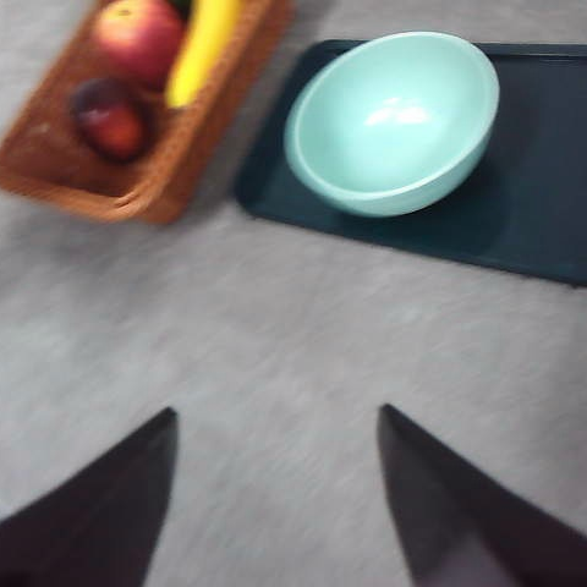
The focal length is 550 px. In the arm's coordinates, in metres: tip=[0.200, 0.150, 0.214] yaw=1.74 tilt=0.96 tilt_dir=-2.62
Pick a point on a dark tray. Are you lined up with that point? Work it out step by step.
Dark tray: at (554, 204)
Where the gripper would land if lowered straight down: (443, 525)
Offset right in the picture ~ 0.085 m
Offset up in the picture ~ 0.167 m
Picture right, in the arm's axes = (cos(yaw), sin(yaw)) = (cos(1.74), sin(1.74)) = (-0.168, 0.986)
Picture up, in the arm's axes = (-sin(yaw), cos(yaw)) = (-0.986, -0.168)
Move = offset right * picture right + offset up * picture up = 0.085 * (-0.168, 0.986) + 0.167 * (-0.986, -0.168) = (-0.179, 0.056) m
Target = tip + move = (0.200, 0.150) + (-0.179, 0.056) = (0.021, 0.206) m
Distance to move = sqrt((-0.179)**2 + 0.056**2) = 0.188 m
Lined up (within 0.02 m)? 0.188 >= 0.02, so no
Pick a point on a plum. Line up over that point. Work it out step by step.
Plum: at (111, 121)
Where the gripper would land if lowered straight down: (443, 525)
Offset right in the picture ~ -0.203 m
Offset up in the picture ~ 0.293 m
Picture right, in the arm's axes = (cos(yaw), sin(yaw)) = (cos(1.74), sin(1.74)) = (-0.168, 0.986)
Picture up, in the arm's axes = (-sin(yaw), cos(yaw)) = (-0.986, -0.168)
Move = offset right * picture right + offset up * picture up = -0.203 * (-0.168, 0.986) + 0.293 * (-0.986, -0.168) = (-0.255, -0.249) m
Target = tip + move = (0.200, 0.150) + (-0.255, -0.249) = (-0.055, -0.099) m
Distance to move = sqrt((-0.255)**2 + (-0.249)**2) = 0.356 m
Lined up already (within 0.02 m)? 0.356 >= 0.02, so no
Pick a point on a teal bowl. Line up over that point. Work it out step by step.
Teal bowl: at (389, 127)
Where the gripper would land if lowered straight down: (443, 525)
Offset right in the picture ~ 0.001 m
Offset up in the picture ~ 0.248 m
Picture right, in the arm's axes = (cos(yaw), sin(yaw)) = (cos(1.74), sin(1.74)) = (-0.168, 0.986)
Picture up, in the arm's axes = (-sin(yaw), cos(yaw)) = (-0.986, -0.168)
Move = offset right * picture right + offset up * picture up = 0.001 * (-0.168, 0.986) + 0.248 * (-0.986, -0.168) = (-0.245, -0.041) m
Target = tip + move = (0.200, 0.150) + (-0.245, -0.041) = (-0.045, 0.109) m
Distance to move = sqrt((-0.245)**2 + (-0.041)**2) = 0.248 m
Lined up already (within 0.02 m)? 0.248 >= 0.02, so no
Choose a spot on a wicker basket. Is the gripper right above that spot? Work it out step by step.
Wicker basket: at (40, 162)
Where the gripper would land if lowered straight down: (443, 525)
Offset right in the picture ~ -0.295 m
Offset up in the picture ~ 0.298 m
Picture right, in the arm's axes = (cos(yaw), sin(yaw)) = (cos(1.74), sin(1.74)) = (-0.168, 0.986)
Picture up, in the arm's axes = (-sin(yaw), cos(yaw)) = (-0.986, -0.168)
Move = offset right * picture right + offset up * picture up = -0.295 * (-0.168, 0.986) + 0.298 * (-0.986, -0.168) = (-0.244, -0.341) m
Target = tip + move = (0.200, 0.150) + (-0.244, -0.341) = (-0.044, -0.191) m
Distance to move = sqrt((-0.244)**2 + (-0.341)**2) = 0.419 m
Lined up (within 0.02 m)? 0.419 >= 0.02, so no
